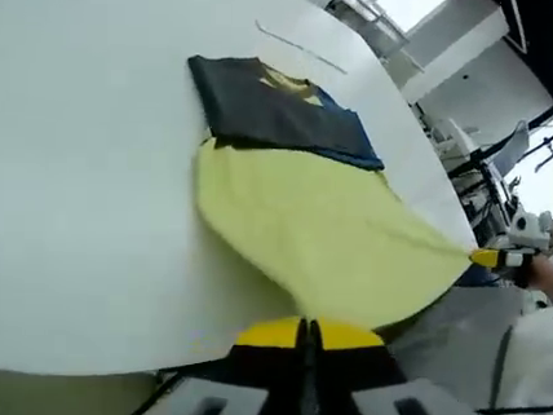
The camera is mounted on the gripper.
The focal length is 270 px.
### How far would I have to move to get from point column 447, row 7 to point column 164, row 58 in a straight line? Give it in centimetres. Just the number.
531.4

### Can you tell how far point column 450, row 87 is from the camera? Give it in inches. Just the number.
168.5

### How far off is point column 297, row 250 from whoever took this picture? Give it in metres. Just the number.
0.275

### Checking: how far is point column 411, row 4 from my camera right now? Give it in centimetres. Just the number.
414.3

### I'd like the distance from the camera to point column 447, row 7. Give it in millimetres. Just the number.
3093

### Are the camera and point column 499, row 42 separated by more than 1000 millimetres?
yes

